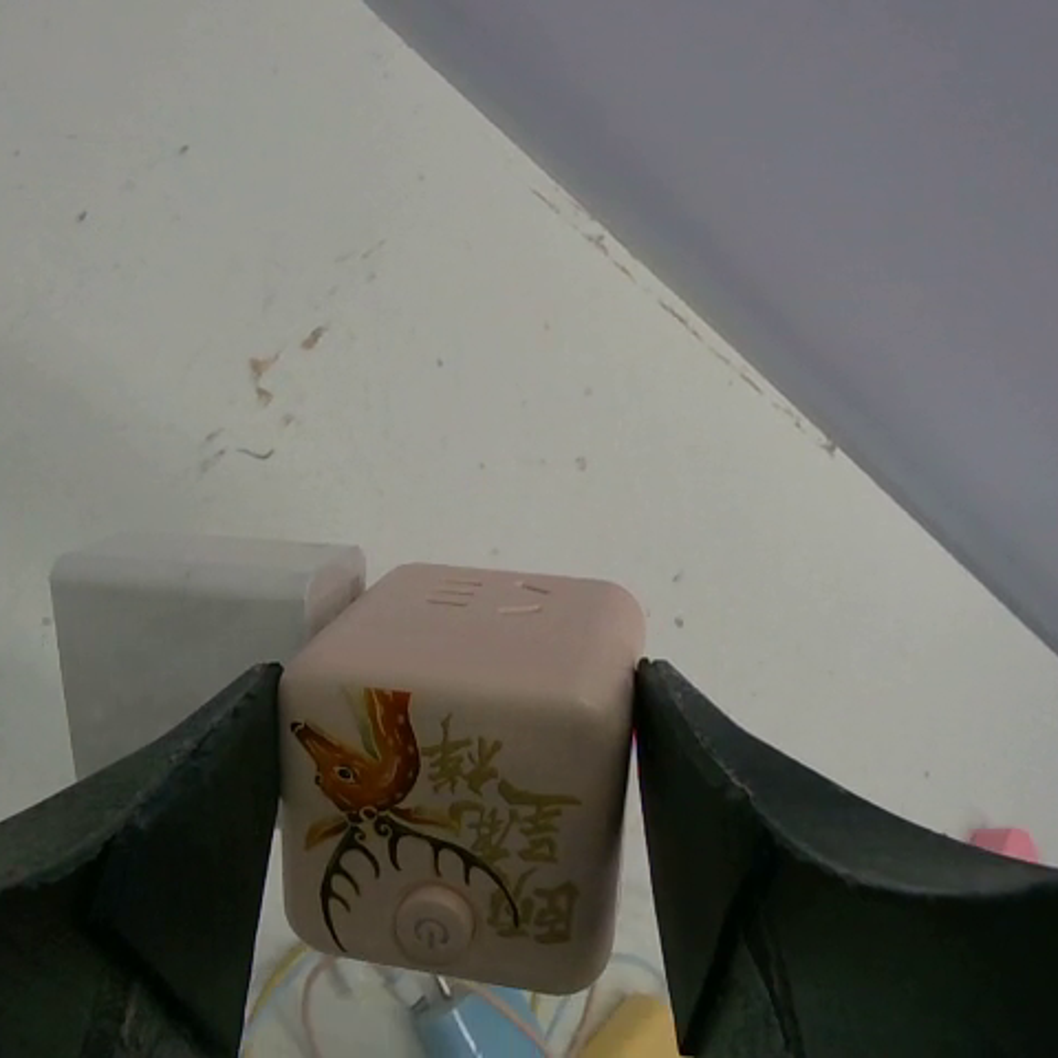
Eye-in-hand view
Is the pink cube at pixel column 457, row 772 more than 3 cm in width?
yes
